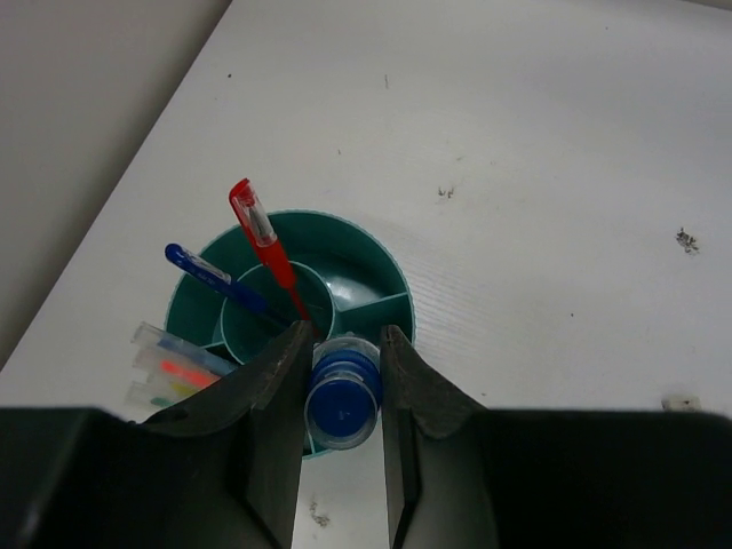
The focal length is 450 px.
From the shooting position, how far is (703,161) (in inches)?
14.94

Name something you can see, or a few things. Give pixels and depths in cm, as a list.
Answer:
- blue-capped tube [341, 400]: 11.5 cm
- green bowl [364, 265]: 32.1 cm

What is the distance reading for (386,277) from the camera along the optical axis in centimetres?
29.6

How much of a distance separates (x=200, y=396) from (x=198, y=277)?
13.5 cm

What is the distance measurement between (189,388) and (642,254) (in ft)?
1.143

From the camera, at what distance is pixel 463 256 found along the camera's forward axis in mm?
364

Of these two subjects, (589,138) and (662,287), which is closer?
(662,287)

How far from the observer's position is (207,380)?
0.796 feet

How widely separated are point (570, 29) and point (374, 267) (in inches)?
13.07

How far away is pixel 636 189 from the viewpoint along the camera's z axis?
37.5cm

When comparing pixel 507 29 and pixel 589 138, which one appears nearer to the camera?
pixel 589 138

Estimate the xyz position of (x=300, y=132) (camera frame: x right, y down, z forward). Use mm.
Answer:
(-56, -138, 411)

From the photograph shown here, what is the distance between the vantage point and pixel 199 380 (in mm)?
240

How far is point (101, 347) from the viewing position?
358 mm

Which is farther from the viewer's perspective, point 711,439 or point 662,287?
point 662,287

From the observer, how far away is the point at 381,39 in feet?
1.447

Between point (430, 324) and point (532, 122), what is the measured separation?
8.26 inches

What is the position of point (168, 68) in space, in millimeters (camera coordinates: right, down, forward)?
(-191, -212, 440)
